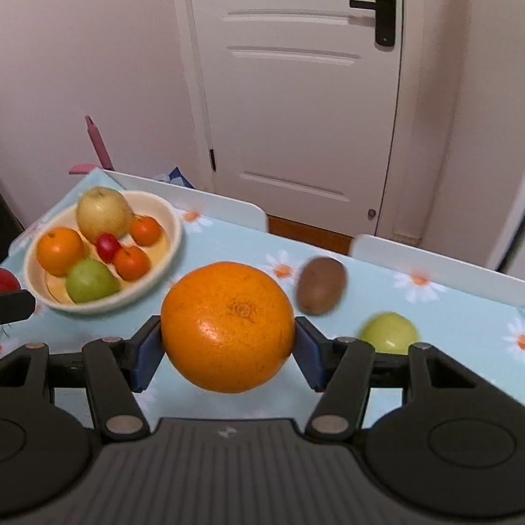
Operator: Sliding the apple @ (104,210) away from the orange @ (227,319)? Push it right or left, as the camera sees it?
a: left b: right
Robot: a
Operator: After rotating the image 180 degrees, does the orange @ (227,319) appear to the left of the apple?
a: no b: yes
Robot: b
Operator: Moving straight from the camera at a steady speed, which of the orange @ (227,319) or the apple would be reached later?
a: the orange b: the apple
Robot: b
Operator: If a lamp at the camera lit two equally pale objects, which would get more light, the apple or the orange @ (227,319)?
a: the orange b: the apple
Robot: a
